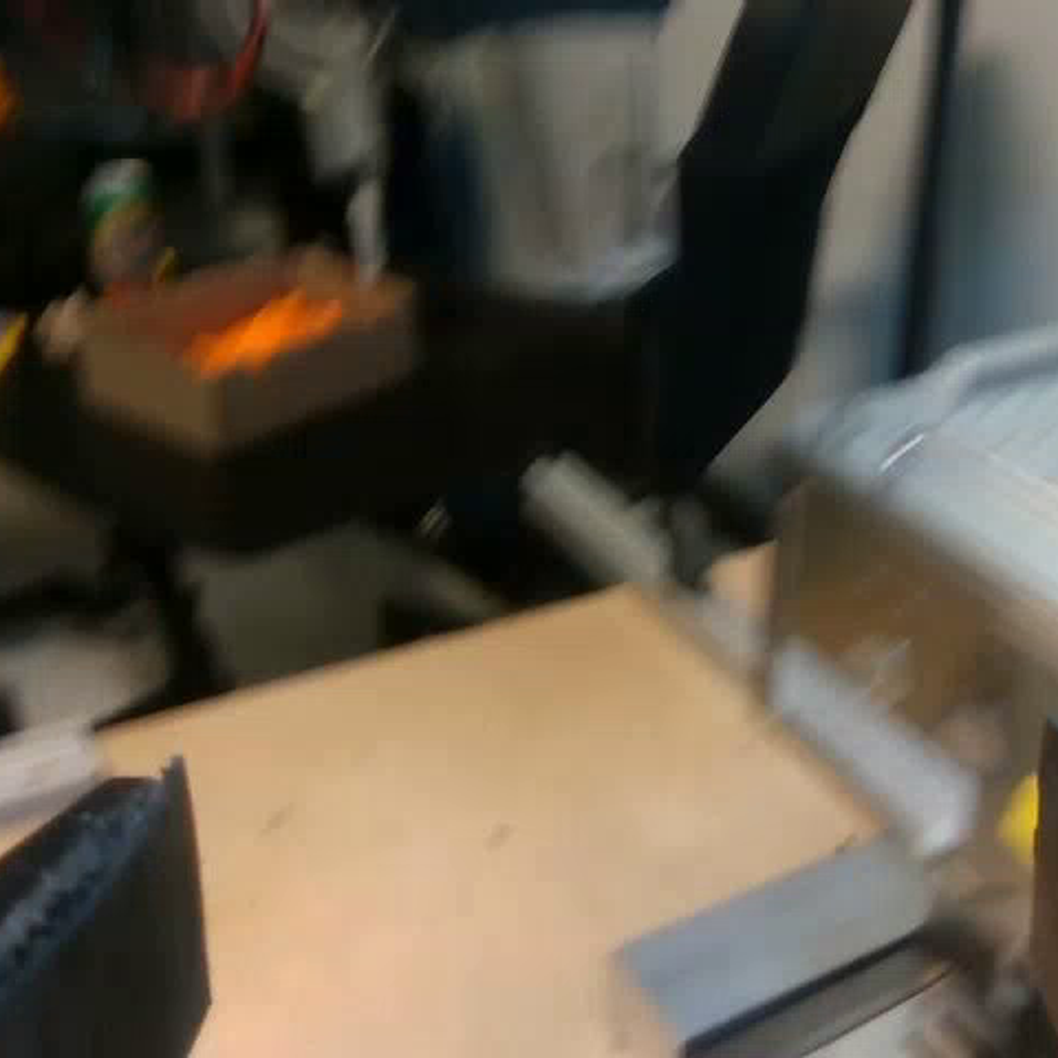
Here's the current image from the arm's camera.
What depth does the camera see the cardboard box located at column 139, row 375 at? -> 119.3 centimeters
